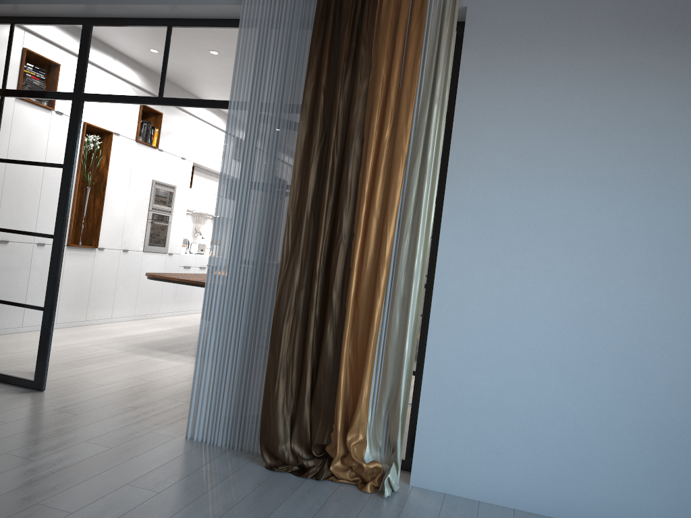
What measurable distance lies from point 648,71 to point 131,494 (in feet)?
10.8

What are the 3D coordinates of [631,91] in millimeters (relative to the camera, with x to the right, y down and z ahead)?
(1493, -794, 3125)

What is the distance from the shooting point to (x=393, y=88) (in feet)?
11.1

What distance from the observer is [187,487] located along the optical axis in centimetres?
291

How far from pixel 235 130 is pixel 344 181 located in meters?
0.80

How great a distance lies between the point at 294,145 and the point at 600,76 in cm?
173

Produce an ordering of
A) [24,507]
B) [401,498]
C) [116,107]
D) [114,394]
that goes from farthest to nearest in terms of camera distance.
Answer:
[116,107]
[114,394]
[401,498]
[24,507]

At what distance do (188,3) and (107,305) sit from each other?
16.0 ft

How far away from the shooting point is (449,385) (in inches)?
129

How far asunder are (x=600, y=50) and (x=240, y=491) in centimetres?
294

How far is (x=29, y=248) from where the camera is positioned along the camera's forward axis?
4.36 m

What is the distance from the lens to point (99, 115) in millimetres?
7106

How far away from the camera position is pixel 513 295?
3224 mm

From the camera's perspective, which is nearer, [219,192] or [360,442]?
[360,442]

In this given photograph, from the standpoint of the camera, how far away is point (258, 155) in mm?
3629

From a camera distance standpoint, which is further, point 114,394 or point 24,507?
point 114,394

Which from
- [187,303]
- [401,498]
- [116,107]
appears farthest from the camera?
[187,303]

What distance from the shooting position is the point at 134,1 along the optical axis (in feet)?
13.0

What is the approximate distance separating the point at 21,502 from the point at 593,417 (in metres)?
2.72

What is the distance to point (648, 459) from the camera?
3.01 metres

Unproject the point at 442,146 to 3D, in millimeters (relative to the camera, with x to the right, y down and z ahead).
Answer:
(538, -541, 3322)

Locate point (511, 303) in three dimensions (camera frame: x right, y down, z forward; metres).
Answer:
(0.89, 0.33, 3.22)

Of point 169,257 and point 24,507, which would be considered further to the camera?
point 169,257
